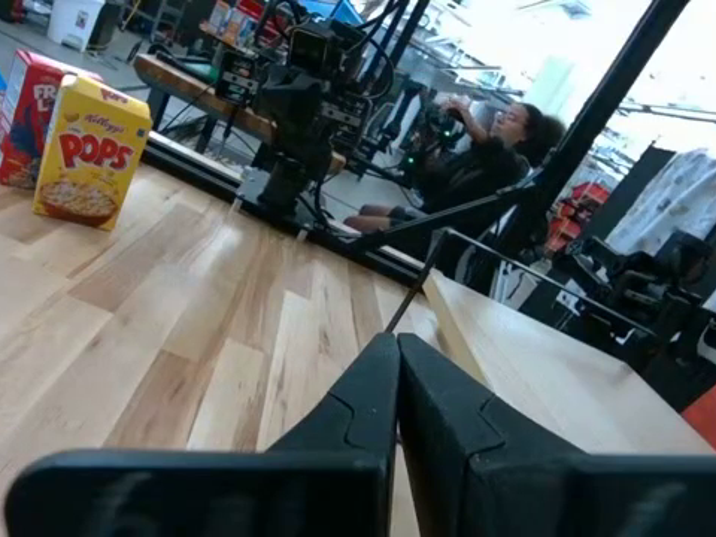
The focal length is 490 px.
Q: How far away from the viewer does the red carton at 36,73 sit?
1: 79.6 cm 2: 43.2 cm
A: 2
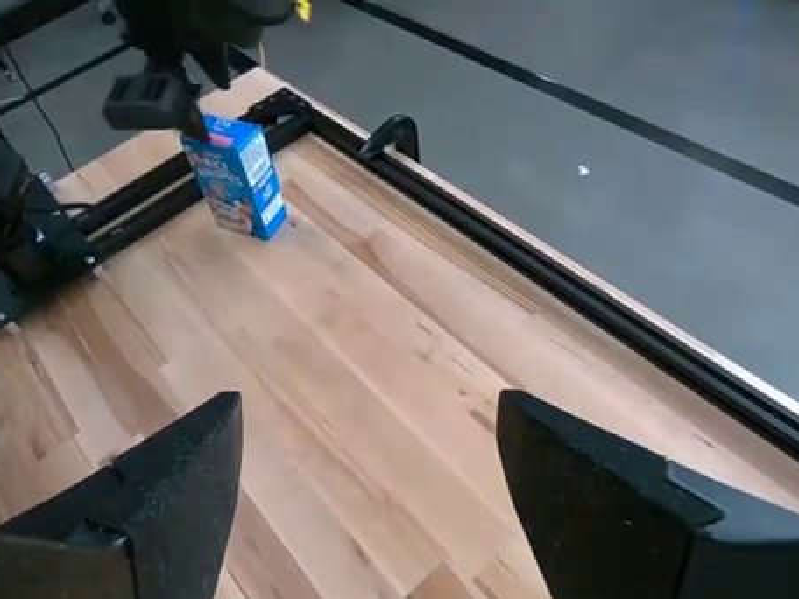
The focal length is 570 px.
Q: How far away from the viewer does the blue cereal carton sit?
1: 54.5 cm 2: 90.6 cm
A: 1
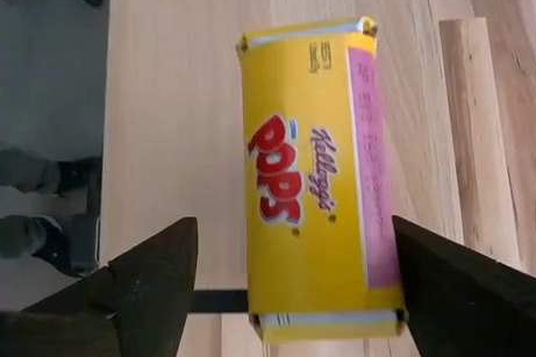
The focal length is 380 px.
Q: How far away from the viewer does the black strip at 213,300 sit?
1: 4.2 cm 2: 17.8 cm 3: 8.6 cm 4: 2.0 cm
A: 2
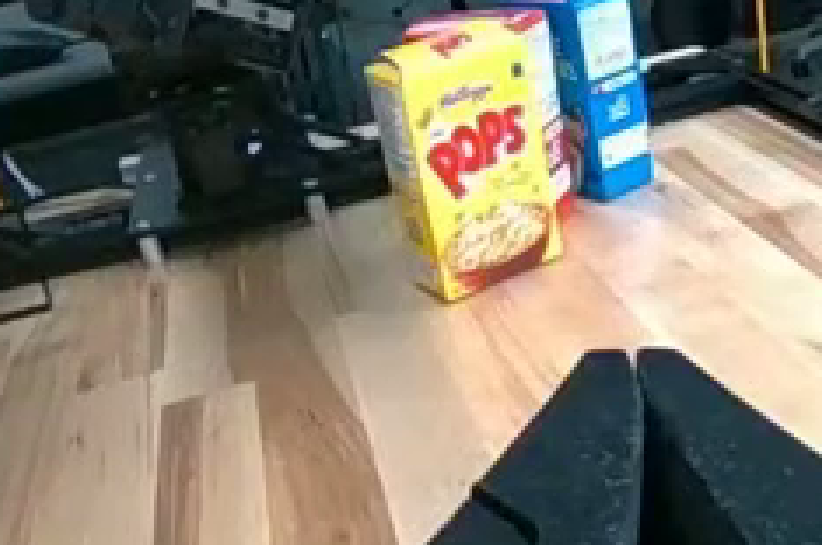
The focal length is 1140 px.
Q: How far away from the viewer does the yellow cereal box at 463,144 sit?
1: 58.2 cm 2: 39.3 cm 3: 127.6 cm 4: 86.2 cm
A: 1
